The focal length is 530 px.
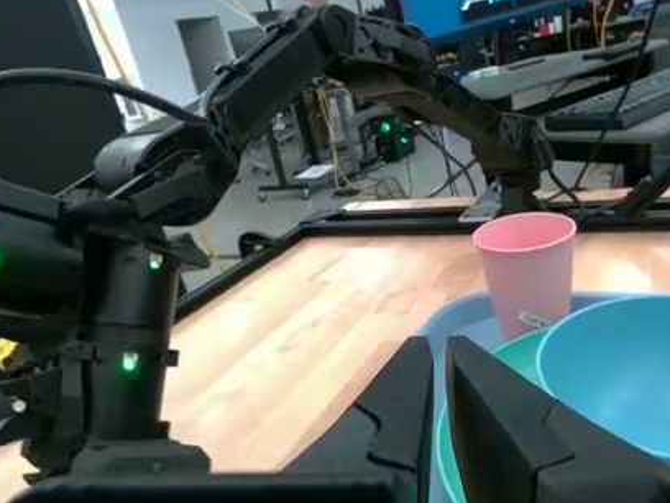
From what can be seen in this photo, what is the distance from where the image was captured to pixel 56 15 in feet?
6.693

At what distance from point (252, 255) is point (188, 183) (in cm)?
52.4

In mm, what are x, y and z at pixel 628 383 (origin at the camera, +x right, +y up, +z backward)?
(187, -85, -322)

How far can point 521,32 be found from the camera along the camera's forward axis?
1.412 metres

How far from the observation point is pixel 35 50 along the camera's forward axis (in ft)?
6.640

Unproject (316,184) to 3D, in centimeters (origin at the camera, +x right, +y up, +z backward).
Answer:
(-17.1, 63.9, -518.2)

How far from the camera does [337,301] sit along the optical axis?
655 millimetres

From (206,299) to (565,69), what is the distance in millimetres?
1034

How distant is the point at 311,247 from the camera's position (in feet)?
2.859

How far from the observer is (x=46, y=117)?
7.360 feet

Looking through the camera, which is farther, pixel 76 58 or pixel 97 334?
pixel 76 58

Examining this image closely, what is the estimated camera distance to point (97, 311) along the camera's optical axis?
1.016 ft

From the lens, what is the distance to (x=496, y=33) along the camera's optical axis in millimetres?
1367

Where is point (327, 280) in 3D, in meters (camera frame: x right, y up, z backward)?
(-0.009, -0.039, -0.725)

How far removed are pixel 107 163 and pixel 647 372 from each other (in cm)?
36.6

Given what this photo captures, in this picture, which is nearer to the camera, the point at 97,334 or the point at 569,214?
the point at 97,334

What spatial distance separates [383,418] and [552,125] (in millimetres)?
1036

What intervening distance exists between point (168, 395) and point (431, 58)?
422 mm

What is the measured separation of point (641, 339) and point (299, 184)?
4958 millimetres

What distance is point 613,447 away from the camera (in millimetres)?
59

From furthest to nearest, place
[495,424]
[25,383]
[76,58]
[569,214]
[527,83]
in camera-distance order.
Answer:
[76,58] > [527,83] > [569,214] > [25,383] > [495,424]

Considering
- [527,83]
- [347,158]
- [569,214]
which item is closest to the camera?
[569,214]

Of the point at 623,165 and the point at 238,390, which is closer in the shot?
the point at 238,390
